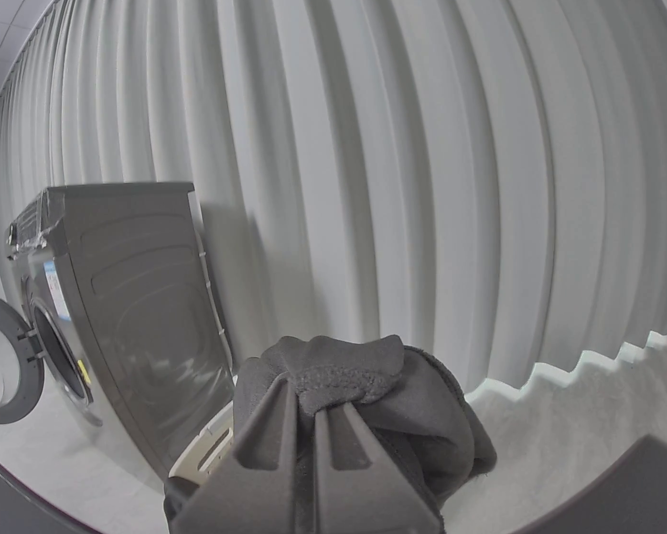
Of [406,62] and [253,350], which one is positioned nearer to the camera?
[406,62]

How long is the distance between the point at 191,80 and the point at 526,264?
1.235m

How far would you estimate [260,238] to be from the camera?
0.752 meters

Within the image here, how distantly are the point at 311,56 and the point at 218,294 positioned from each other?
0.813 m

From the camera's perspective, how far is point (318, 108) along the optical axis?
621mm

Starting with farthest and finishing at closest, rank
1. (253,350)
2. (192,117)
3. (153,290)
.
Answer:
(253,350)
(192,117)
(153,290)

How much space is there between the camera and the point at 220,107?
2.297ft

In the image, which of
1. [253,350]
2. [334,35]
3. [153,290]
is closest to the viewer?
[153,290]

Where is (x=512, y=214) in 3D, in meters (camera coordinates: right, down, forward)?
(0.532, -0.142, 0.649)

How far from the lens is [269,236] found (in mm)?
744

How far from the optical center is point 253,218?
30.42 inches

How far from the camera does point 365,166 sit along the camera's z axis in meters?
0.703

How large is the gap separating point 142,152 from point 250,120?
55.9 cm

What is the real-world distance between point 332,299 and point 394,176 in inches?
16.71

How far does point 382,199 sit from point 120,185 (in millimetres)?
669

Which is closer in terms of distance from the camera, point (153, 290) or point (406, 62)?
point (153, 290)

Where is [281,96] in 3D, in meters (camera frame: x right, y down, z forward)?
(-0.154, -0.544, 0.676)

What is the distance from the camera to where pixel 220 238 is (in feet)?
2.538

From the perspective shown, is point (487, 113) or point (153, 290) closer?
point (153, 290)

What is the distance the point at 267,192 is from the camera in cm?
71.3

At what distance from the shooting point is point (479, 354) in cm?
75.3

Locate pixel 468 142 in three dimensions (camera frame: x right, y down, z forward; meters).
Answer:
(0.372, -0.321, 0.582)

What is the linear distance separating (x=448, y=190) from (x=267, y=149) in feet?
1.800
